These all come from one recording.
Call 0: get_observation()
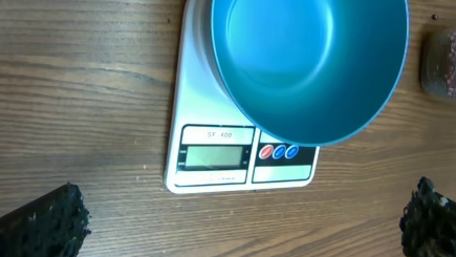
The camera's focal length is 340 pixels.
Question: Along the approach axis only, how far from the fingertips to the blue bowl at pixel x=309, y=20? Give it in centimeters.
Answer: 22.8 centimeters

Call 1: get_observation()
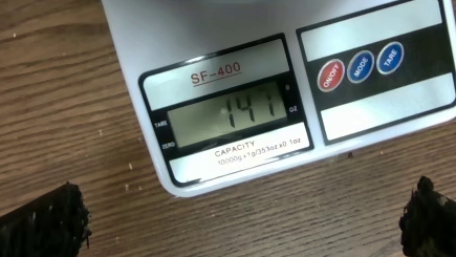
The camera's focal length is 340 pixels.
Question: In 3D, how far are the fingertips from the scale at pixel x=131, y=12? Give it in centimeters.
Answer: 10.0 centimeters

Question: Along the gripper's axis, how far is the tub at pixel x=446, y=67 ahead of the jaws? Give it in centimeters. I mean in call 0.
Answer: 29.3 centimeters

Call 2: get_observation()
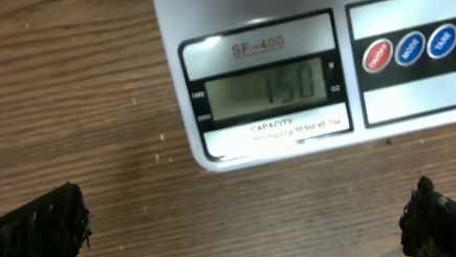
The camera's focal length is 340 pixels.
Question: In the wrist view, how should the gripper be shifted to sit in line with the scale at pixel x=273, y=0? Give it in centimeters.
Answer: 0.9 centimeters right, 4.1 centimeters up

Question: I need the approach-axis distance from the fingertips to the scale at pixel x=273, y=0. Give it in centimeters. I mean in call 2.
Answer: 7.5 centimeters

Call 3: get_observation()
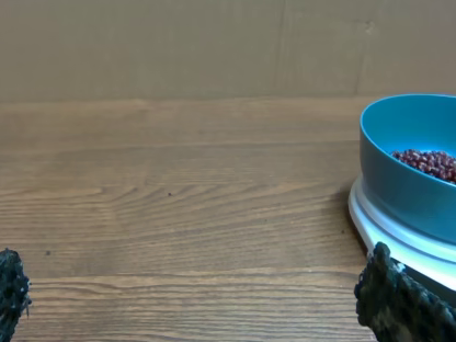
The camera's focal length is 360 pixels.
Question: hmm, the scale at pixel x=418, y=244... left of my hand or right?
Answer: Right

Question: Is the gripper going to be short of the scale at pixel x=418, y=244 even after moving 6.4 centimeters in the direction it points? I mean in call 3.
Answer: Yes

